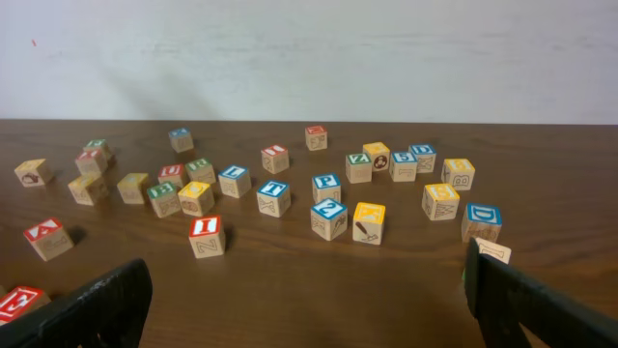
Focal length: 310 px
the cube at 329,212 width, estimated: 3.9 cm
